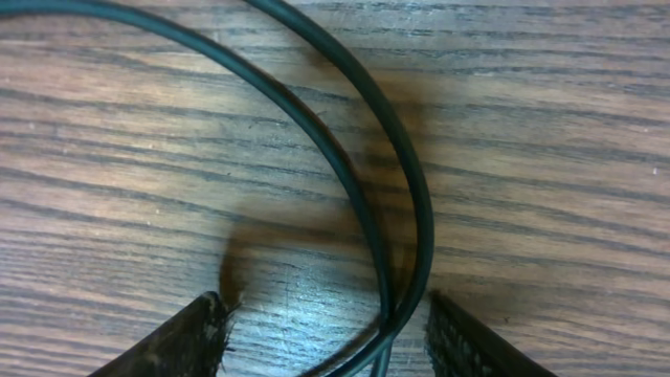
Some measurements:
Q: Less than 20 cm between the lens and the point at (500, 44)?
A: yes
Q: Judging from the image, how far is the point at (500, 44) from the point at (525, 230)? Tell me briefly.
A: Somewhere around 4.7 cm.
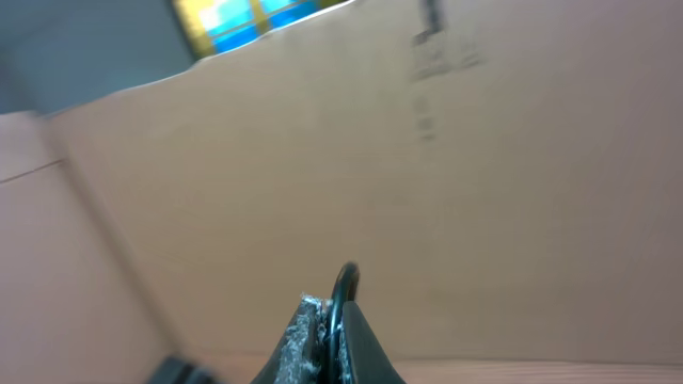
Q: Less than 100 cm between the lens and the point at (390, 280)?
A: yes
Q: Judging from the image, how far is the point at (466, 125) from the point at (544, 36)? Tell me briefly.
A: Somewhere around 15.6 cm.
